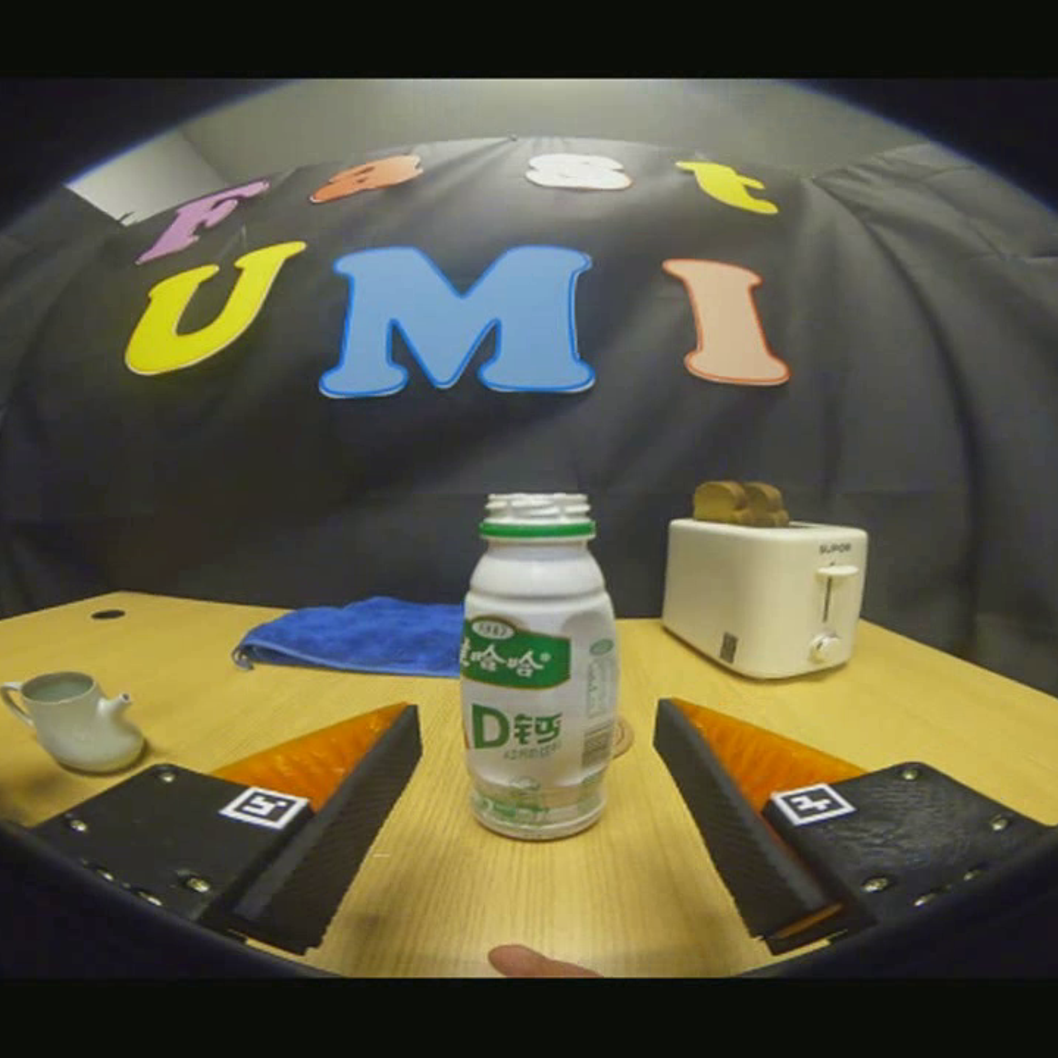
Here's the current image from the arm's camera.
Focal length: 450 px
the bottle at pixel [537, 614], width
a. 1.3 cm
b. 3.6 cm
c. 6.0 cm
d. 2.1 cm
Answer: c
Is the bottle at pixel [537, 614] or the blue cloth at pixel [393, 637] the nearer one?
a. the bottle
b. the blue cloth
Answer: a
